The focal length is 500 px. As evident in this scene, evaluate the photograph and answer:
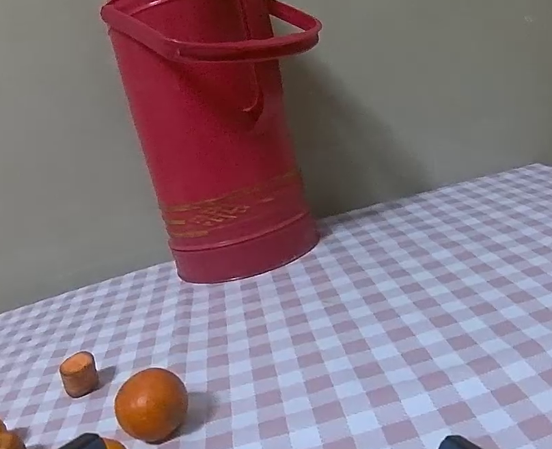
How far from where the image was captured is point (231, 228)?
18.20 inches

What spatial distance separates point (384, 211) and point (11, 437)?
438mm

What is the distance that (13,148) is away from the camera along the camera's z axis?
56.6cm

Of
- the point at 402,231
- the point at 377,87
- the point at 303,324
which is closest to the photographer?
the point at 303,324

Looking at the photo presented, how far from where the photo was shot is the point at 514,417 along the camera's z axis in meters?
0.21

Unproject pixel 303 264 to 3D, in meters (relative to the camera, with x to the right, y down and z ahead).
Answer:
(0.025, 0.036, 0.469)

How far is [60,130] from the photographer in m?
0.57

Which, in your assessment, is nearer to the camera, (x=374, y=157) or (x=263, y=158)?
(x=263, y=158)

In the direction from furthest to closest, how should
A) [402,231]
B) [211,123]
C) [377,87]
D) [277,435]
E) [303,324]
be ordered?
[377,87], [402,231], [211,123], [303,324], [277,435]

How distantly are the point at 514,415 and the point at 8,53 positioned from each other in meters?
0.63

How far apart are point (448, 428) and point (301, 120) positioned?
43.9cm

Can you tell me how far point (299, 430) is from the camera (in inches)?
9.47

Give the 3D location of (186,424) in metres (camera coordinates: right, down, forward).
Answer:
(-0.051, 0.111, 0.269)

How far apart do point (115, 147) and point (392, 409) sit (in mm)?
459

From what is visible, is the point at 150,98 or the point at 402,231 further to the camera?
the point at 402,231

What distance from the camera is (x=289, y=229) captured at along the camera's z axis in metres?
0.48

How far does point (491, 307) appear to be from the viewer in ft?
1.01

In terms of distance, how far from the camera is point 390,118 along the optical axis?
600 mm

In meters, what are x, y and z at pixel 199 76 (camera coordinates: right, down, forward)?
(-0.065, -0.129, 0.423)

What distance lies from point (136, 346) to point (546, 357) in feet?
0.97

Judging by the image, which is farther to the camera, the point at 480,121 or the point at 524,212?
the point at 480,121

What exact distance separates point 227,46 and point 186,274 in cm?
22.8

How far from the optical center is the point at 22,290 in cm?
60.5
